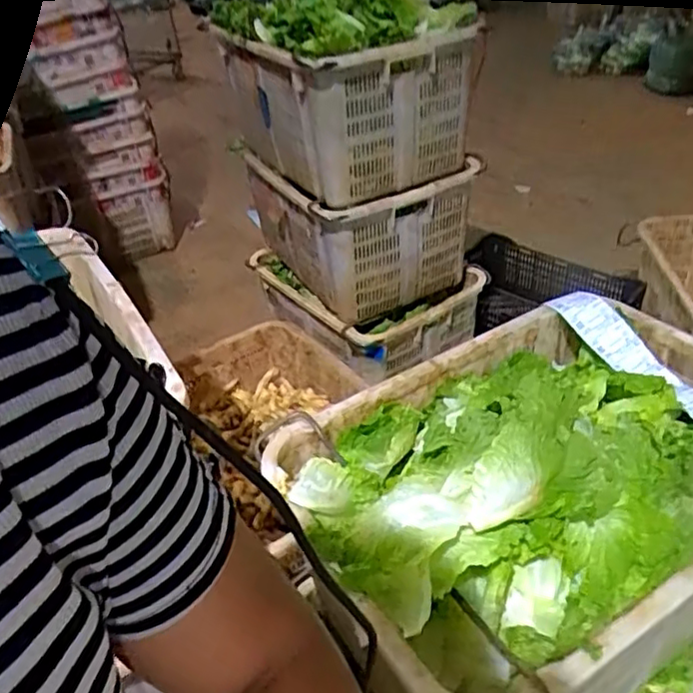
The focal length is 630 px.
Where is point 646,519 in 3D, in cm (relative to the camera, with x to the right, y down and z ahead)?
(34.4, 19.8, 71.9)

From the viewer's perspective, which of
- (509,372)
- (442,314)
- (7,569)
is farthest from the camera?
(442,314)

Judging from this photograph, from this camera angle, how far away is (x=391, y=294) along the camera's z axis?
1626 mm

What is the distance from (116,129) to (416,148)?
4.806 ft

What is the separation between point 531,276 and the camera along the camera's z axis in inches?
83.83

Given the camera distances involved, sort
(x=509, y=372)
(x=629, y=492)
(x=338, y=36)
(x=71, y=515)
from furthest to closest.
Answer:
1. (x=338, y=36)
2. (x=509, y=372)
3. (x=629, y=492)
4. (x=71, y=515)

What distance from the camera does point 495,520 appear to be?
68.8 centimetres

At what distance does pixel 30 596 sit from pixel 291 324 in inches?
63.96

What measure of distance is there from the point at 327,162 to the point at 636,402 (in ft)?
2.731

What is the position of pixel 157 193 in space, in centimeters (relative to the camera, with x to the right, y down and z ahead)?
(-76.0, -61.6, 252.2)

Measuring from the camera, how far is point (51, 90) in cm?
228.5

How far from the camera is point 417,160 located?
1.503m

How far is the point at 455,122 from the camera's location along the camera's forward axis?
1425mm

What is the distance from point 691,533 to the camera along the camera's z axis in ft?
2.294

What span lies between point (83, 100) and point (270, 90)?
117.9 cm

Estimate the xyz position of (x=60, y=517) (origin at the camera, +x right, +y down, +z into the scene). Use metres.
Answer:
(-0.100, 0.060, 0.219)

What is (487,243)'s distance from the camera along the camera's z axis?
2.110 meters

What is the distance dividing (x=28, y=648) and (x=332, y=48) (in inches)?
47.79

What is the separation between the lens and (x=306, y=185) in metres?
1.481

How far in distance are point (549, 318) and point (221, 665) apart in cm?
88.8

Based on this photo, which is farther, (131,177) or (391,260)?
(131,177)

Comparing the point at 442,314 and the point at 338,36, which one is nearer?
the point at 338,36

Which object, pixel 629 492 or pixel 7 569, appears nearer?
pixel 7 569
